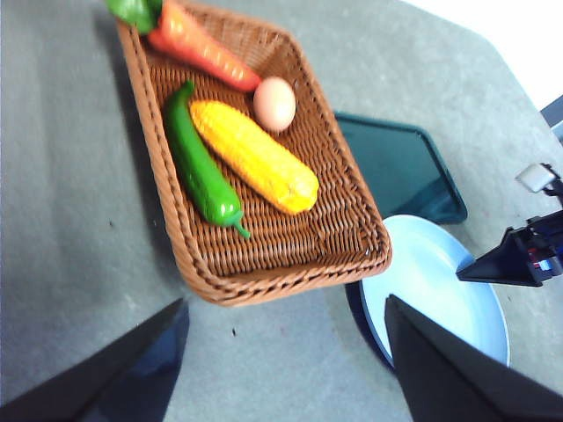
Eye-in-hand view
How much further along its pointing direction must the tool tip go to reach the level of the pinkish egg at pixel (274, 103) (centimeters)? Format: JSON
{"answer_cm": 30.4}

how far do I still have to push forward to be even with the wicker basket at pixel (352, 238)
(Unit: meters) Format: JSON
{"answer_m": 0.236}

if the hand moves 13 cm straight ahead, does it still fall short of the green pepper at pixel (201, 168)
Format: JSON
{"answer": true}

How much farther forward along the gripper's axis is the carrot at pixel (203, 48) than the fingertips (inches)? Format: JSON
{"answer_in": 11.6}

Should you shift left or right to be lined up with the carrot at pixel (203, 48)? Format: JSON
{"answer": "left"}

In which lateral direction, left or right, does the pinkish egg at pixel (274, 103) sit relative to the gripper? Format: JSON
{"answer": "left"}

